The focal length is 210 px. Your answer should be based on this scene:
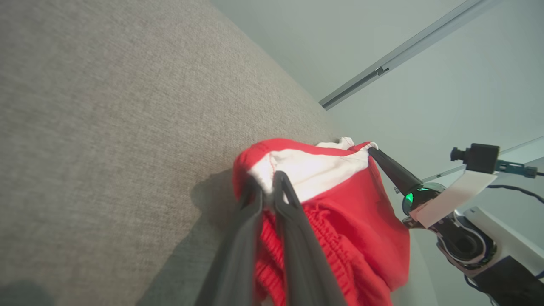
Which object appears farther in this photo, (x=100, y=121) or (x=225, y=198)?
(x=225, y=198)

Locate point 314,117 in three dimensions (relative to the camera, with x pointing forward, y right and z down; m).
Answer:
(0.311, 0.063, -0.044)

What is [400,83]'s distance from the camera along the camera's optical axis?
2.402ft

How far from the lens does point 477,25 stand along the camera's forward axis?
570mm

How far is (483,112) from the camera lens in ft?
2.81

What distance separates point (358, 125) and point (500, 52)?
0.50 meters

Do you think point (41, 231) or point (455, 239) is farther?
point (455, 239)

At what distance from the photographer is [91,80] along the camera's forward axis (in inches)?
3.69

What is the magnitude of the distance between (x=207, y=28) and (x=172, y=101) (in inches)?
4.47

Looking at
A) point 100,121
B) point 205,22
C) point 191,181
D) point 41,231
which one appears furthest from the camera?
point 205,22

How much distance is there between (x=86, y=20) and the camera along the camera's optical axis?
0.10 metres

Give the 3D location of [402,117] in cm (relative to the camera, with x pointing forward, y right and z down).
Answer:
(87.5, 54.9, -13.0)

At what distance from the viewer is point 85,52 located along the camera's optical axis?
0.10 m

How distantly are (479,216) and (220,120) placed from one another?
0.28 m

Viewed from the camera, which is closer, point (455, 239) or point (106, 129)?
point (106, 129)

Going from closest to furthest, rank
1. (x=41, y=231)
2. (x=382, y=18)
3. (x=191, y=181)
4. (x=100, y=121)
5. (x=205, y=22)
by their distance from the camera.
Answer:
(x=41, y=231), (x=100, y=121), (x=191, y=181), (x=205, y=22), (x=382, y=18)

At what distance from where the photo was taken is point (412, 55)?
0.65 m

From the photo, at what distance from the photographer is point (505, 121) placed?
89.6 cm

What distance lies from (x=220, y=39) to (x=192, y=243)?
0.19 meters

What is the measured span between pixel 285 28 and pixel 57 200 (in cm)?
60.6

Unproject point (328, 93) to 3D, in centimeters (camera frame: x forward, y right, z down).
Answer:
(75.2, 20.3, -19.6)

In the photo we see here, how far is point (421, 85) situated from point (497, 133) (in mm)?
626

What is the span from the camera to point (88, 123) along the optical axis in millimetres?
86
